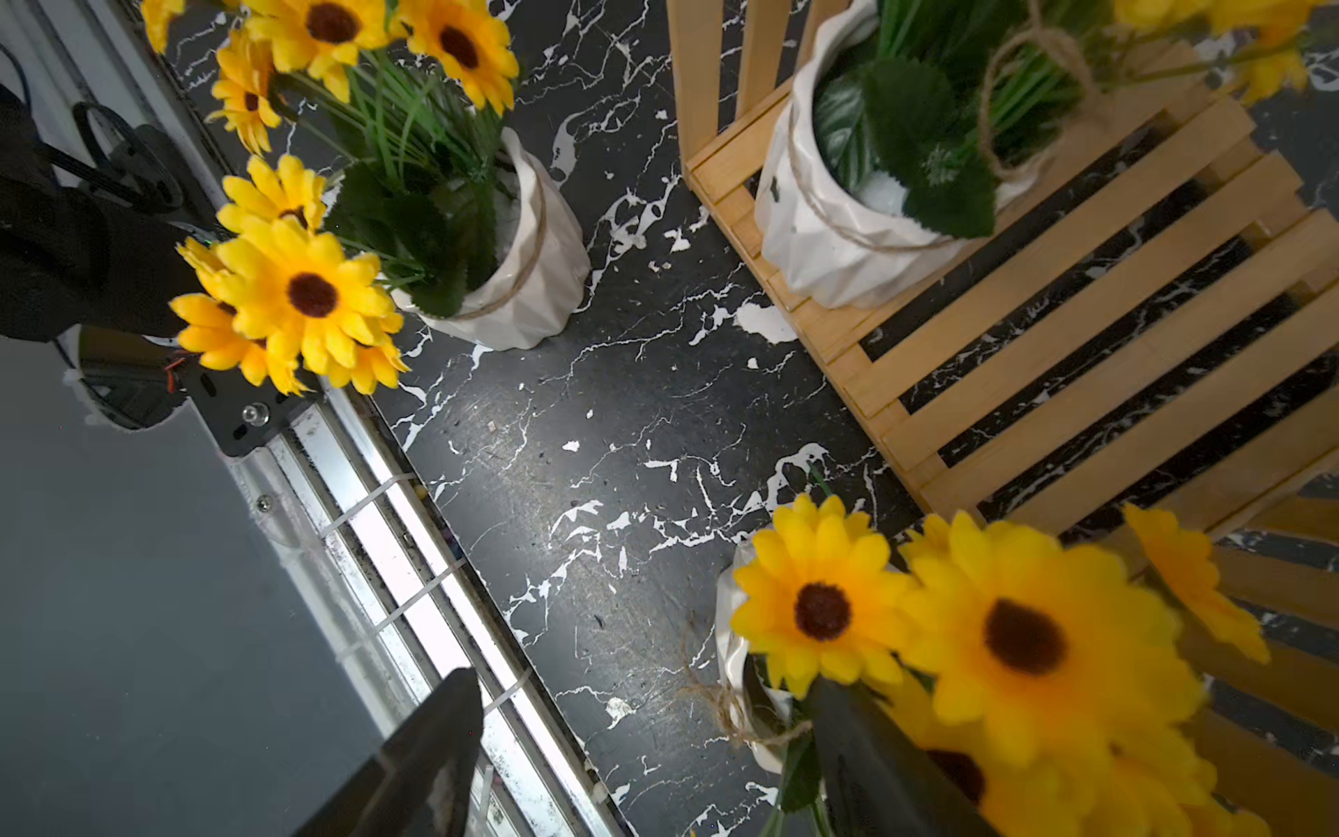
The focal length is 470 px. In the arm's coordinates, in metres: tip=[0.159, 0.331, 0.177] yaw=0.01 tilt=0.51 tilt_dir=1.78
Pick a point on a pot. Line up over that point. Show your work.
Pot: at (518, 309)
Spot straight below the gripper: (685, 533)
Offset right in the image ≈ -0.074 m
Offset up in the image ≈ 0.103 m
Image right, in the arm's axes = (cos(yaw), sin(yaw)) = (cos(0.01), sin(0.01)) = (1.000, 0.010)
Image up, in the arm's axes = (-sin(yaw), cos(yaw)) = (-0.010, 1.000)
Move = offset right * image right + offset up * image up = -0.074 * (1.000, 0.010) + 0.103 * (-0.010, 1.000) = (-0.075, 0.102) m
Target = tip + move = (0.159, 0.331) + (-0.075, 0.102) = (0.084, 0.433) m
Distance to move = sqrt((-0.075)^2 + 0.102^2) = 0.127 m
Lined up before moving (within 0.02 m)? 0.127 >= 0.02, so no
